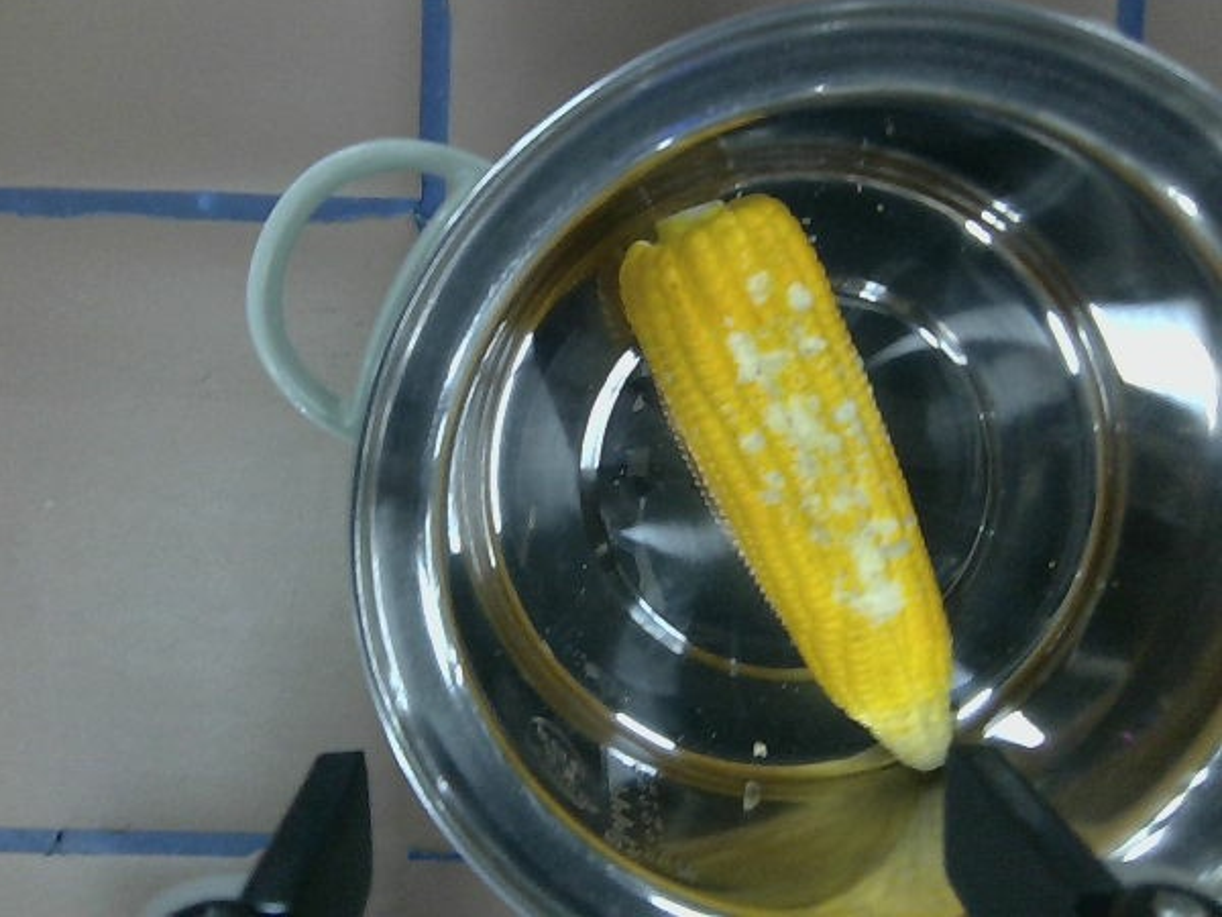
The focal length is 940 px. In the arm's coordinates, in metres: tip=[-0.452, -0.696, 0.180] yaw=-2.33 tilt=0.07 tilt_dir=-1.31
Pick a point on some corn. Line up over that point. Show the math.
Corn: at (730, 306)
Going straight down, the gripper lands at: (599, 583)
Gap right in the picture ≈ 0.031 m
Gap up in the picture ≈ 0.085 m
Picture right, in the arm's axes = (cos(yaw), sin(yaw)) = (cos(-2.33), sin(-2.33)) = (-0.688, -0.725)
Picture up, in the arm's axes = (-sin(yaw), cos(yaw)) = (0.725, -0.688)
Move = gap right * picture right + gap up * picture up = 0.031 * (-0.688, -0.725) + 0.085 * (0.725, -0.688) = (0.040, -0.081) m
Goal = tip + move = (-0.452, -0.696) + (0.040, -0.081) = (-0.412, -0.777) m
Distance to move = sqrt(0.040^2 + (-0.081)^2) = 0.090 m
Lined up before moving (within 0.02 m)? 0.090 >= 0.02, so no
